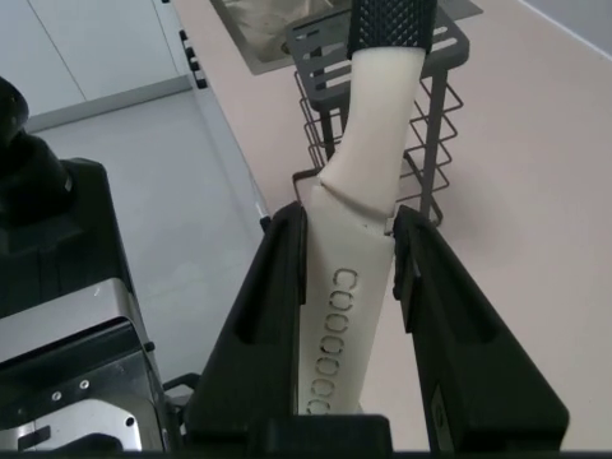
(1) Would you say point <608, 72> sits under 0.36 m away from the camera?
Solution: no
(2) Tell me how far into the scene point <181, 262> sits, measured from the camera. Tell me briefly.
Solution: The depth of point <181, 262> is 1.275 m.
(3) How far does point <523, 239> sit from point <181, 262>? Tell me briefly.
Solution: The straight-line distance between point <181, 262> and point <523, 239> is 1.062 m.
(4) Depth check: is point <176, 111> in front of point <523, 239> from the camera's point of view?
Solution: no
(5) From the camera, how far is point <532, 258>? Tell me briefly.
Solution: Relative to the camera, point <532, 258> sits at a depth of 0.383 m.
